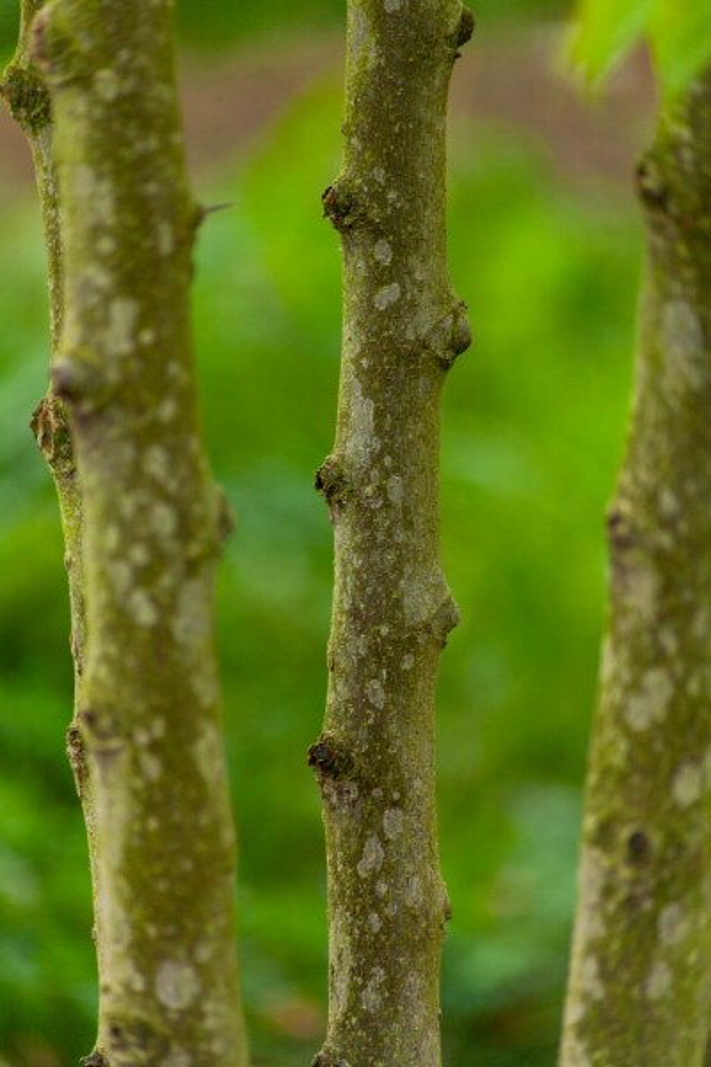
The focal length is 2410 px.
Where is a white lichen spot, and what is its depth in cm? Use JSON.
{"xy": [683, 345], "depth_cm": 57.1}
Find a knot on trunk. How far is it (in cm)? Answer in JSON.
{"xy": [54, 434], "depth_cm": 70.0}
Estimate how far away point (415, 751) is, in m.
0.681
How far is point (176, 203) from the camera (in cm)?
57.5
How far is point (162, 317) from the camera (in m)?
0.574
